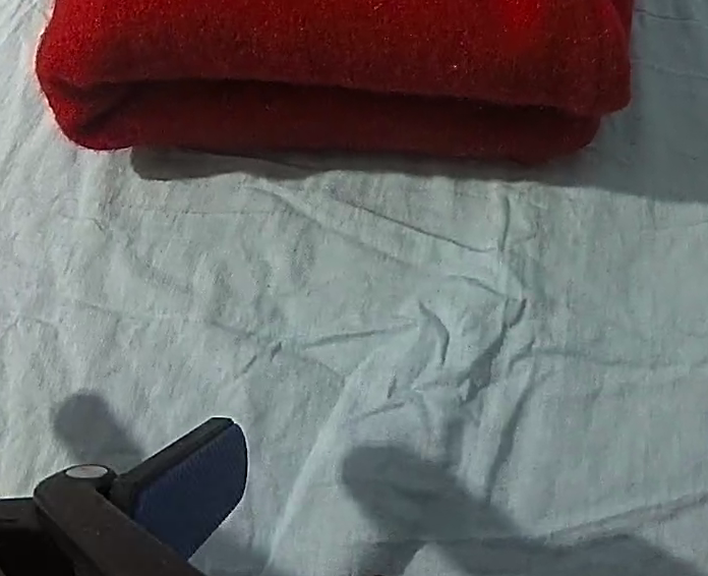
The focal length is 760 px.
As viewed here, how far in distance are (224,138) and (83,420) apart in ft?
0.39

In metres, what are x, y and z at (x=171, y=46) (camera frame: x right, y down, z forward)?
(-0.065, -0.081, 0.249)

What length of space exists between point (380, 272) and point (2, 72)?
9.10 inches

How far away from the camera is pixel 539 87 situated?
0.785 ft

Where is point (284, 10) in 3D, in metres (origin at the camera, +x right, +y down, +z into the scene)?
(-0.025, -0.090, 0.238)

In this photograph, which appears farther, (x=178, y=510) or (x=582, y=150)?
(x=582, y=150)

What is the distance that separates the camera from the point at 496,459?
23.8 centimetres

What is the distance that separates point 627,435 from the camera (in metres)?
0.24

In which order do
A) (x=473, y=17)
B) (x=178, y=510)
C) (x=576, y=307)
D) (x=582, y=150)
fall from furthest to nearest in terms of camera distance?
(x=582, y=150) > (x=576, y=307) > (x=473, y=17) > (x=178, y=510)

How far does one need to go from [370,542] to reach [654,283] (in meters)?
0.14

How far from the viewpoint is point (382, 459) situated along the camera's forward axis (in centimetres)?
24.1

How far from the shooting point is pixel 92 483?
9.8 cm

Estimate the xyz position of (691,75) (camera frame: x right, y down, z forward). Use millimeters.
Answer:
(150, -96, 309)

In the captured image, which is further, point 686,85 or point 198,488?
point 686,85

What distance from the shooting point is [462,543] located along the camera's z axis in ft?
0.74

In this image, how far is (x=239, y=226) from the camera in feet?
0.95

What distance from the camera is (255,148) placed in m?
0.31

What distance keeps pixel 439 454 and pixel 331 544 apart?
0.150 ft

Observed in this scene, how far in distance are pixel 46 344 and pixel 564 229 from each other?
20.1cm

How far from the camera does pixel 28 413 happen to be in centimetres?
26.1

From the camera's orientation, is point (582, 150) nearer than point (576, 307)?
No

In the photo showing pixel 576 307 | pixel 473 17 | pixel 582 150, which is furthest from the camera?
pixel 582 150

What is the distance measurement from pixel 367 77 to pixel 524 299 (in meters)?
0.09
